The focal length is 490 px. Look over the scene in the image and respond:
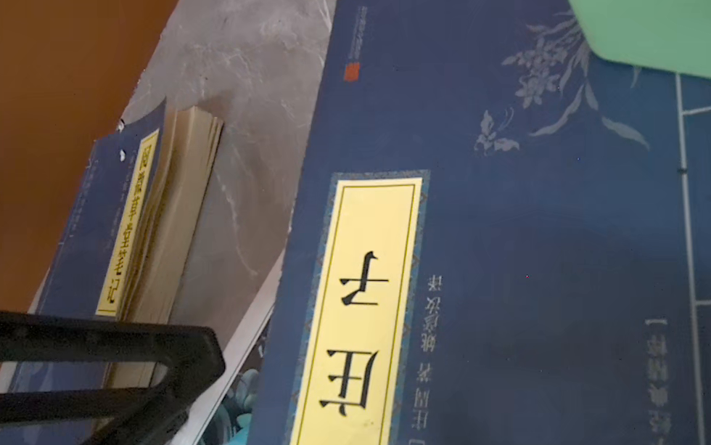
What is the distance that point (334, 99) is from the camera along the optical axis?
0.187m

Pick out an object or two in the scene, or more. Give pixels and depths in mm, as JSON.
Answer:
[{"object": "navy book", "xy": [511, 337], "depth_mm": 126}]

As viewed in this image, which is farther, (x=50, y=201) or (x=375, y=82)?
(x=50, y=201)

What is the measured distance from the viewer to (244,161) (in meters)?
0.273

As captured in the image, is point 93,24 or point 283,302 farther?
point 93,24

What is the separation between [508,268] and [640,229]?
0.038 meters

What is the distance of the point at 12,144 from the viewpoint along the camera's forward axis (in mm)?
389

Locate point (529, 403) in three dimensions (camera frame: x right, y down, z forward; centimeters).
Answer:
(4.4, 4.3, 11.6)

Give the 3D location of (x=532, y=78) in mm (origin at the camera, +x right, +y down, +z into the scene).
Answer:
(57, -43, 149)

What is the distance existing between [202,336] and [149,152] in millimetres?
157

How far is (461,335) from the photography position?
5.24 inches

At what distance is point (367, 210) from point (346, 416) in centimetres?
6.0

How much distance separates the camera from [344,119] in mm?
182

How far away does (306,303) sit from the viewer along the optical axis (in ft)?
0.534

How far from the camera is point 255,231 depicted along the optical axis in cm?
24.8

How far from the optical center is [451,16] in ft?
0.574

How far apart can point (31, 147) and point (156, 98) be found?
3.74 inches

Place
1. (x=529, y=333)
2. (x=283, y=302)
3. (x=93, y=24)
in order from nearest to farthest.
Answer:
1. (x=529, y=333)
2. (x=283, y=302)
3. (x=93, y=24)
